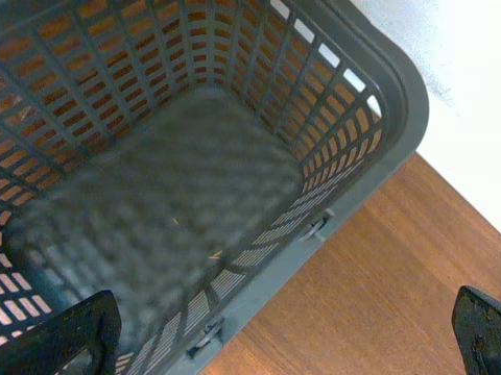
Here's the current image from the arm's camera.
Query: Which direction and how far sideways to align the fingertips with the basket at (173, 124)?
Result: 16.8 cm to the left.
Query: How far must I push the gripper forward so the fingertips line up with the basket at (173, 124)?
Result: 41.0 cm.
